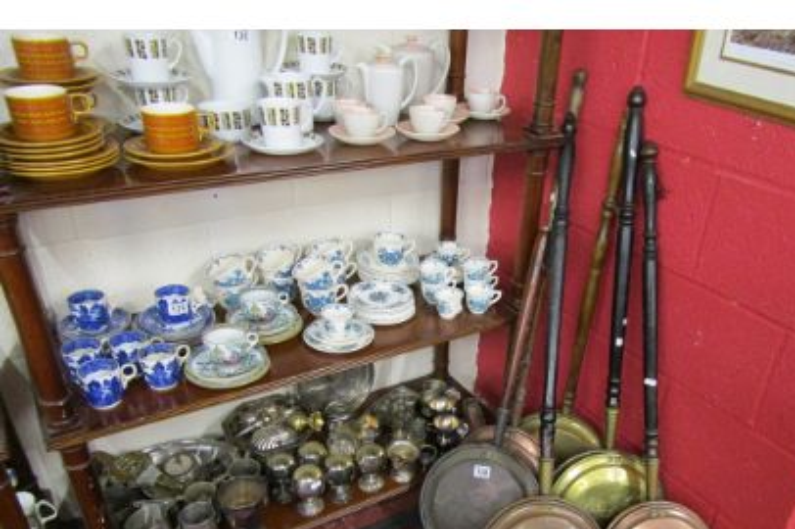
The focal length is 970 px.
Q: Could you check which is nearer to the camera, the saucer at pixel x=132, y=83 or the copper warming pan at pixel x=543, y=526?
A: It's the saucer.
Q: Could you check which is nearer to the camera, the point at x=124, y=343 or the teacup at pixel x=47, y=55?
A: It's the teacup at pixel x=47, y=55.
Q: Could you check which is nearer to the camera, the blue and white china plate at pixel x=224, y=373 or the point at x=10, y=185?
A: It's the point at x=10, y=185.
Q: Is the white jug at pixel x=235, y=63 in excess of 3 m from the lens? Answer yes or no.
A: No
